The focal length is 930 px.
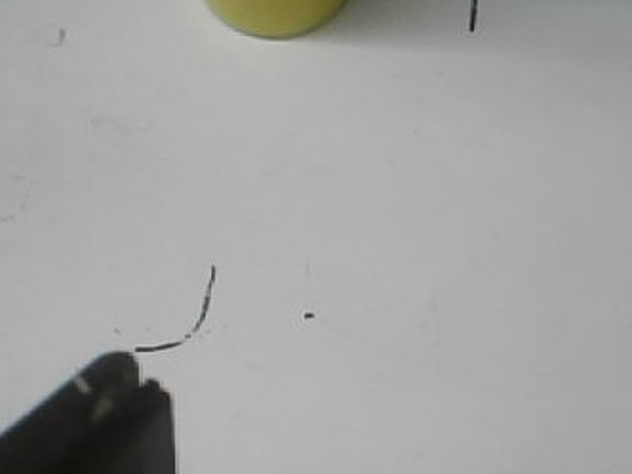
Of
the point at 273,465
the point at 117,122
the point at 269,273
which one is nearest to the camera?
the point at 273,465

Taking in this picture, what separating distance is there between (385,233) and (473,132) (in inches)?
2.03

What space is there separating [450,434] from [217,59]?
0.161 m

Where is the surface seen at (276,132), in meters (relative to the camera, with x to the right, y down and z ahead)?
(-0.014, -0.038, 0.343)

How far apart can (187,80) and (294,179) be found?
57 mm

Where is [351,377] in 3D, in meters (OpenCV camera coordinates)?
(0.012, 0.046, 0.310)

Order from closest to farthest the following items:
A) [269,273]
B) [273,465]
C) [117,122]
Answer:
[273,465], [269,273], [117,122]

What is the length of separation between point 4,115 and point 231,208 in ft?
0.295

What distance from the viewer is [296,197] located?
33.3cm

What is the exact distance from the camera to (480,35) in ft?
1.163

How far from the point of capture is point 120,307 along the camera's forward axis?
323 millimetres

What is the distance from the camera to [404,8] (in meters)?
0.360

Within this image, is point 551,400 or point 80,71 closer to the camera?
point 551,400

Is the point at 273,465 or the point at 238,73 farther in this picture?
the point at 238,73

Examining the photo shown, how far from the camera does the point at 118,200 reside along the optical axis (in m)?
0.336

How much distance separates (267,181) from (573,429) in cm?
13.4

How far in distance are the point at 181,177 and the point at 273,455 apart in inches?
3.99

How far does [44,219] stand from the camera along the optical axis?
33.5cm

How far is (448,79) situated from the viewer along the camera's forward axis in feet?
1.141

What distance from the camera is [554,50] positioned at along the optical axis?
13.80 inches

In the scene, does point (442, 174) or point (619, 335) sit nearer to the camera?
point (619, 335)

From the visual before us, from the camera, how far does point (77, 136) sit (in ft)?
1.135

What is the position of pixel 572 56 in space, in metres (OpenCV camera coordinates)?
(0.098, -0.069, 0.349)
